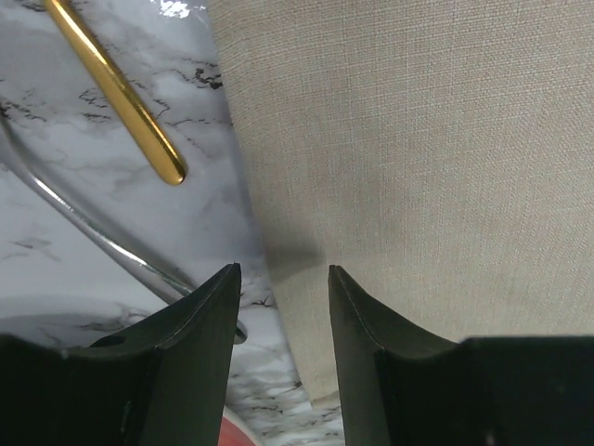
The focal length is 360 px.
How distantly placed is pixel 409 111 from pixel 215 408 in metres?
0.12

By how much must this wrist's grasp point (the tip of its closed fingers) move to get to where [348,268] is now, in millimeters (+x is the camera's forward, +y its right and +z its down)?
(15, 29, 0)

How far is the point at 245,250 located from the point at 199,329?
0.240ft

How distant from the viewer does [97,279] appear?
161mm

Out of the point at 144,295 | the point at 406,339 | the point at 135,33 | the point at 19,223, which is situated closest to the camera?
the point at 406,339

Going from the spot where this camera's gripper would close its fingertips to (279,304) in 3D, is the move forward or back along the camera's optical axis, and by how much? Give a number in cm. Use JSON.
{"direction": "forward", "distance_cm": 2.3}

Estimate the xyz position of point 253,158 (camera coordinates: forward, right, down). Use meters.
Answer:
(0.135, -0.017, -0.026)

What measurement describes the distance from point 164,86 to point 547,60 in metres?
0.13

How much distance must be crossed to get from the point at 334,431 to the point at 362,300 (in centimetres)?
17.5

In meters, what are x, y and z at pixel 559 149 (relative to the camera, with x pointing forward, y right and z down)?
(0.139, 0.100, -0.030)

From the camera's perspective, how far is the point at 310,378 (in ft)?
0.67

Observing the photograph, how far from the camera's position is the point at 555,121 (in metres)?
0.13

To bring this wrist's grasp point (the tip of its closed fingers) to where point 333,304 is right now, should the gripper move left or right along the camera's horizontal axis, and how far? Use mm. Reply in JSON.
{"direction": "right", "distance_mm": 18}

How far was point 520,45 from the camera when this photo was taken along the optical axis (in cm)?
11.9

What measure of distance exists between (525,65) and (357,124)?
0.06 meters

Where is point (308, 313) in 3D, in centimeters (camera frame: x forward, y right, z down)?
(17.7, 0.4, 4.2)

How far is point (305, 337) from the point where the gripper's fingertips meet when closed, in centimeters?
5.4

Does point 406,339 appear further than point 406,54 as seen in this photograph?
No

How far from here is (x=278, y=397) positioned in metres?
0.21

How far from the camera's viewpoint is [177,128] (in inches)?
5.03

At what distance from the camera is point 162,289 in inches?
6.50

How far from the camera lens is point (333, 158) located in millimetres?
137

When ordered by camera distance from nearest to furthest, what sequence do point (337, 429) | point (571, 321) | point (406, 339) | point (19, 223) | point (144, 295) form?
point (406, 339)
point (19, 223)
point (144, 295)
point (571, 321)
point (337, 429)

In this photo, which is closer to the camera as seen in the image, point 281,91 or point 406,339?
point 406,339

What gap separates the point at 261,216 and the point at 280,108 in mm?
44

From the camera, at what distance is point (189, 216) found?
0.15 meters

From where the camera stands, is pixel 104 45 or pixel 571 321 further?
pixel 571 321
